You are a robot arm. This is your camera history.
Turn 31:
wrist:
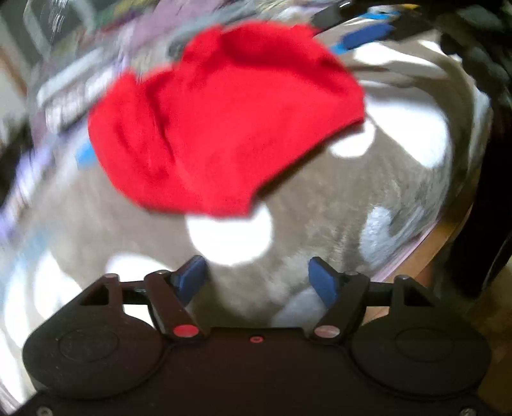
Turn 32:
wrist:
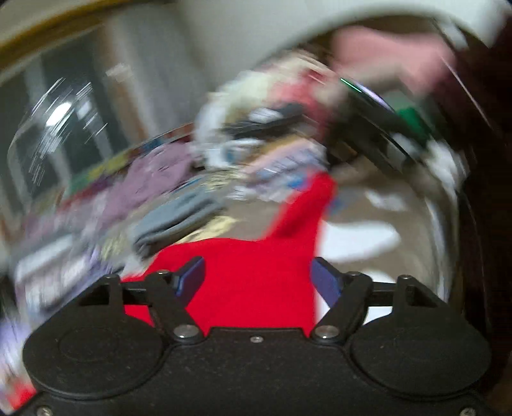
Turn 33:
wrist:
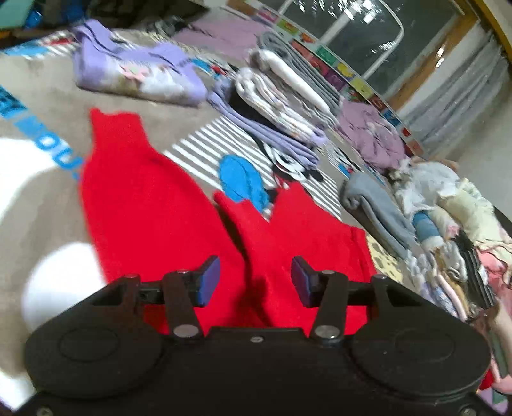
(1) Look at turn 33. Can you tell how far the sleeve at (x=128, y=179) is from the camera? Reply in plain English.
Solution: Maybe 7.1 in.
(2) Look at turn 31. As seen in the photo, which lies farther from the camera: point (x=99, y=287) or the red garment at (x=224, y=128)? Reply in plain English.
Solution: The red garment at (x=224, y=128) is the farther one.
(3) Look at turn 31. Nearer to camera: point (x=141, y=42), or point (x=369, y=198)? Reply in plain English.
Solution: That would be point (x=369, y=198).
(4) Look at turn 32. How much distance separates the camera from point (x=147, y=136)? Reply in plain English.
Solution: The depth is 67.1 in.
